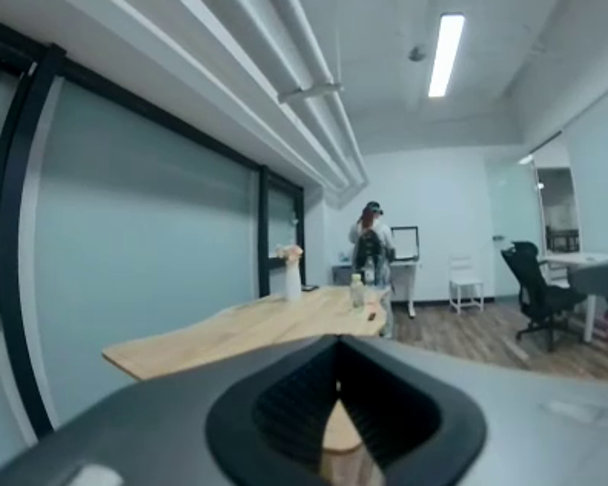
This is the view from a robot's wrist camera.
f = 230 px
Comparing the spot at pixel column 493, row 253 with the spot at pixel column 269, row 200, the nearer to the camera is the spot at pixel column 269, row 200.
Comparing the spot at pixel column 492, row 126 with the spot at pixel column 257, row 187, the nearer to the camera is the spot at pixel column 257, row 187.
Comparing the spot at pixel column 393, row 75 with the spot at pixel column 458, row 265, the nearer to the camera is the spot at pixel column 393, row 75.
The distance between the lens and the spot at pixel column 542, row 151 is 8 ft.
